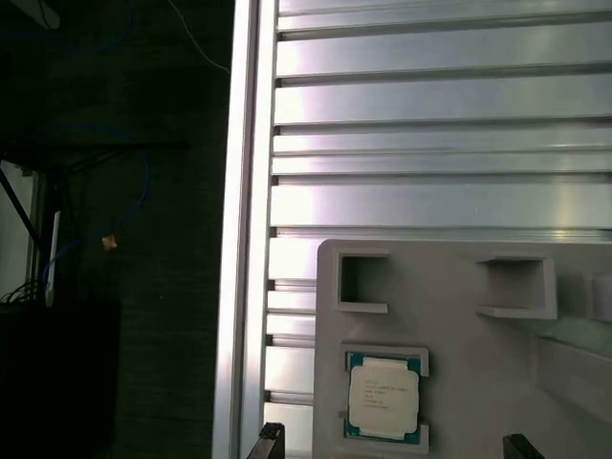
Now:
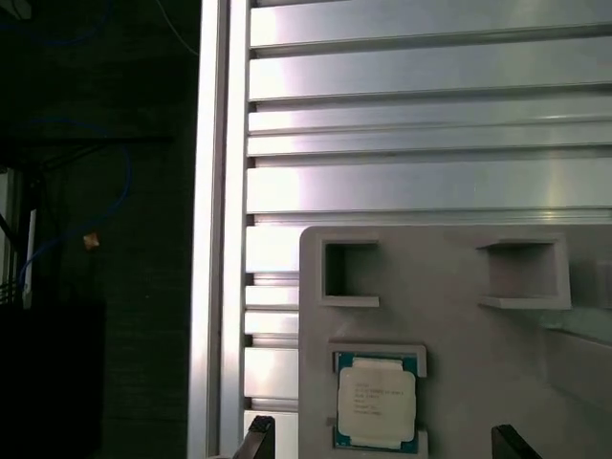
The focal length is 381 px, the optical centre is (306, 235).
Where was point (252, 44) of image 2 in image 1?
[278, 74]
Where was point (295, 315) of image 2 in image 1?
[313, 318]
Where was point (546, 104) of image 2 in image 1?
[545, 133]
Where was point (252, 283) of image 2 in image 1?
[274, 289]
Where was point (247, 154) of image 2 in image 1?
[271, 173]
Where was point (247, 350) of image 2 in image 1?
[268, 349]
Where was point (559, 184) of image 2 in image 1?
[556, 206]
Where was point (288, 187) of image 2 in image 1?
[308, 204]
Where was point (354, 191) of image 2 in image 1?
[368, 209]
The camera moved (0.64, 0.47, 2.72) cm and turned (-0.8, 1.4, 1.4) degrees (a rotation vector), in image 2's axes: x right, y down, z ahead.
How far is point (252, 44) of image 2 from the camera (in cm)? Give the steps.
In image 1: (278, 74)
Lens distortion: small
Without the rotation = (278, 74) rotated by (0.8, -1.4, -1.4) degrees = (264, 68)
Disparity in y = 68 - 44 = 24 px
Pixels from centre = 68 - 235 = -167 px
Depth = (focal length * move down - pixels from centre * move ahead) / disparity = (381 * 0.47 - (-167) * 2.72) / 24 = (179.07 - (-454.24)) / 24 = 633.31 / 24 = 26.4 cm
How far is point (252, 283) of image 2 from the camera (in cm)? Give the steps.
In image 1: (274, 289)
Lens distortion: small
Without the rotation = (274, 289) rotated by (0.8, -1.4, -1.4) degrees = (266, 285)
Disparity in x = 266 - 252 = 14 px
Pixels from centre = 266 - 306 = -40 px
Depth = (focal length * move right - pixels from centre * move ahead) / disparity = (381 * 0.64 - (-40) * 2.72) / 14 = (243.84 - (-108.8)) / 14 = 352.64 / 14 = 25.2 cm
